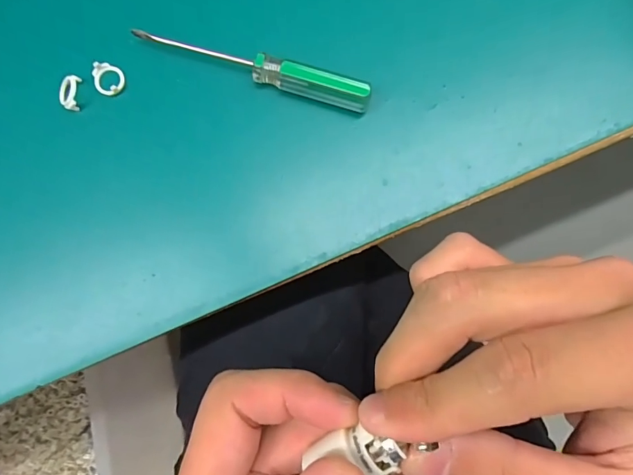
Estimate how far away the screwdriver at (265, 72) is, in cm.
19.8
